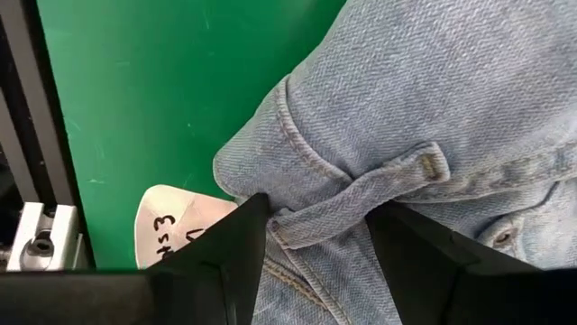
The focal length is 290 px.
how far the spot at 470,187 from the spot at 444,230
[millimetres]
25 millimetres
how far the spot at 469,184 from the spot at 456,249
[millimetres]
34 millimetres
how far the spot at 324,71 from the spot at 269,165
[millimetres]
34 millimetres
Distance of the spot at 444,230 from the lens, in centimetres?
7 centimetres
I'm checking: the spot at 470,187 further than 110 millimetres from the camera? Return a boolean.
false
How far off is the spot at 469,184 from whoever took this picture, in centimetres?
9 centimetres
